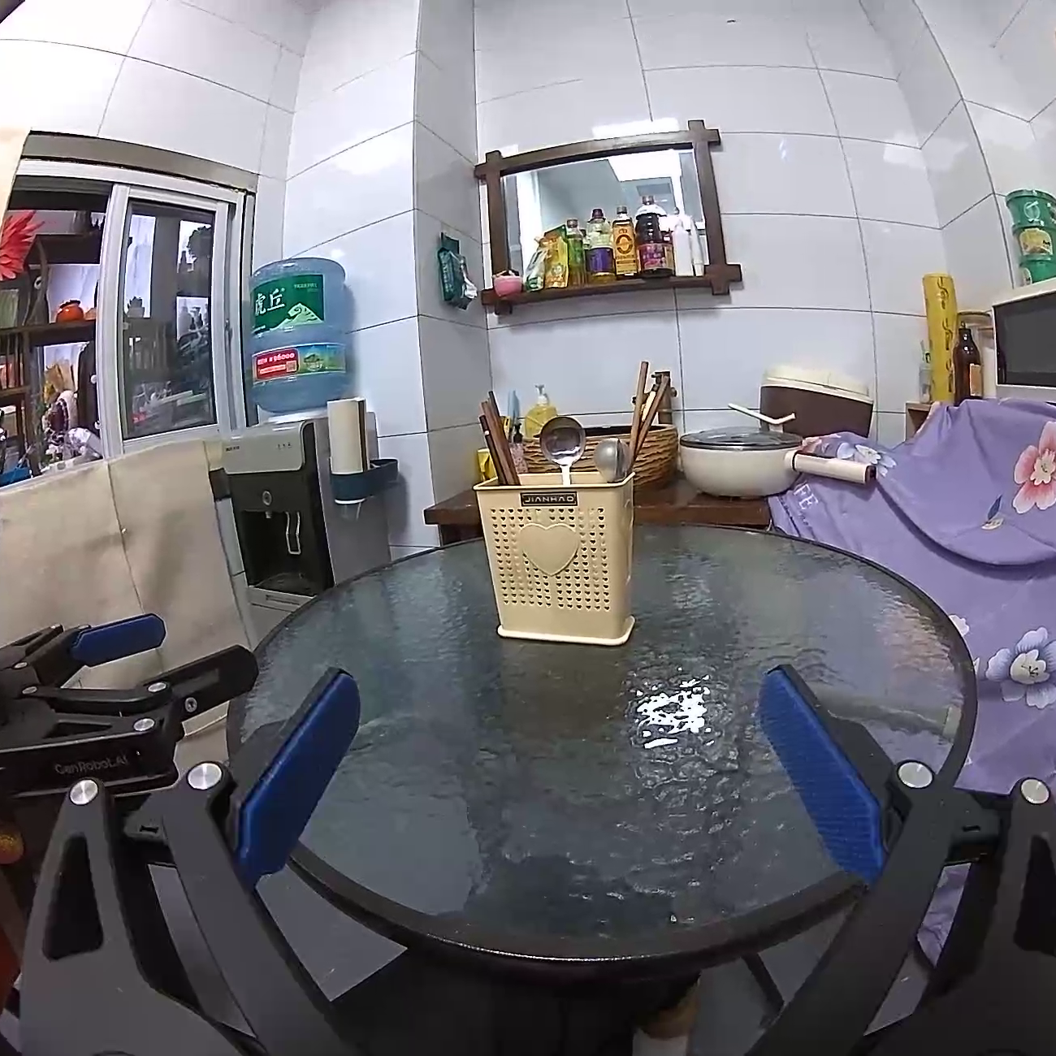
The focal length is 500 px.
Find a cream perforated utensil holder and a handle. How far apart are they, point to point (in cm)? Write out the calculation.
Cream perforated utensil holder: at (556, 544), depth: about 45.5 cm
Handle: at (803, 464), depth: about 92.3 cm
Difference in the image plane: about 51.8 cm
Depth difference = 92.3 - 45.5 = 46.8 cm
Straight-line distance = sqrt(difference in the image plane^2 + depth difference^2) = sqrt(51.8^2 + 46.8^2) = 69.8 cm
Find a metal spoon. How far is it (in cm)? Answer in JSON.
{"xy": [564, 434], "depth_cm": 49.6}
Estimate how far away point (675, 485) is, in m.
1.20
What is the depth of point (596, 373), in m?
1.46
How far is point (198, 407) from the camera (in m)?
1.08
